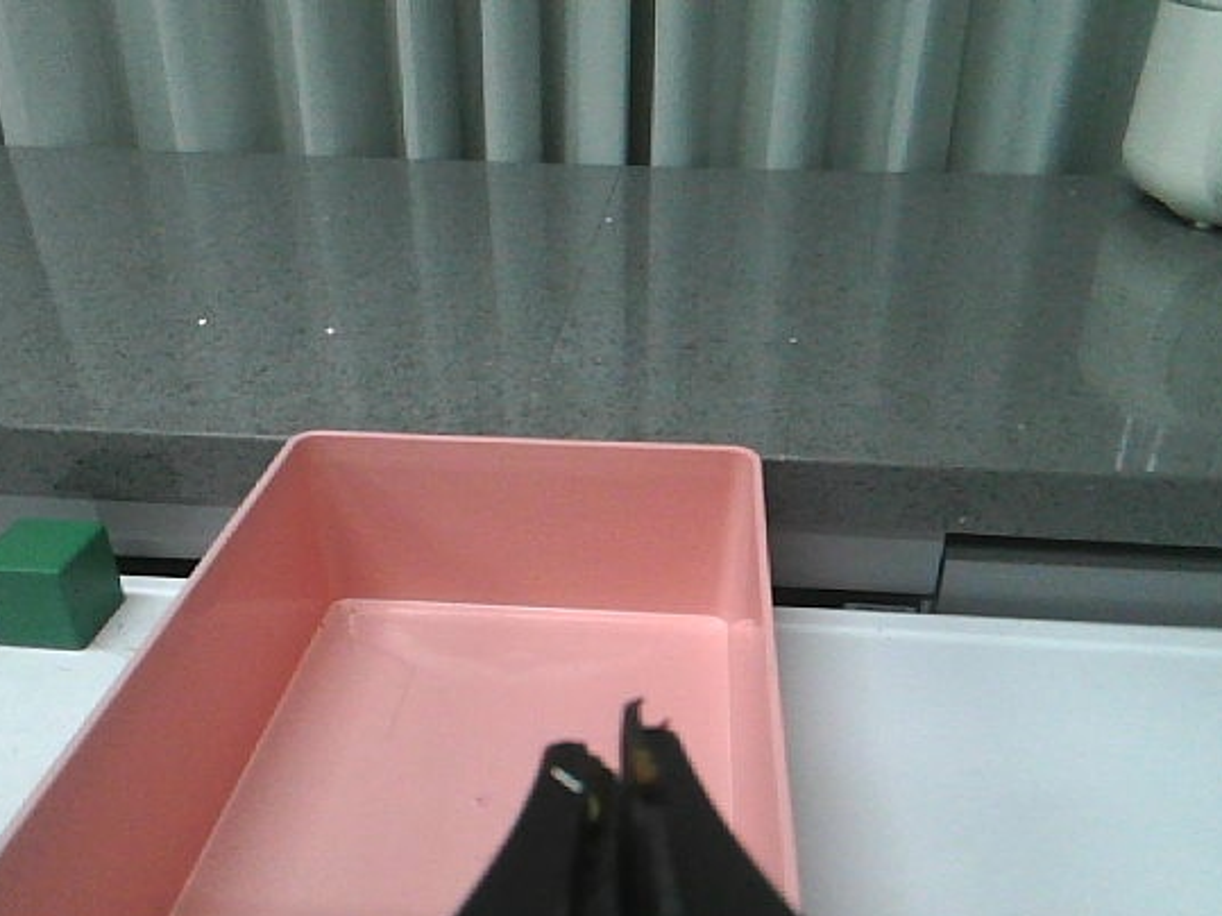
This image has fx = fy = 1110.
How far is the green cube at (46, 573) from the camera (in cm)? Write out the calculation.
True size ~ 6.7 cm
Opposite edges: (46, 520), (46, 647)
Apparent size = 647 - 520 = 127 px
Depth = focal length * true size / apparent size = 1110 * 6.7 / 127 = 58.6 cm
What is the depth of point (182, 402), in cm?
63.1
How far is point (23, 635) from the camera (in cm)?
58.7
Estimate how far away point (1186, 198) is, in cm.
91.6
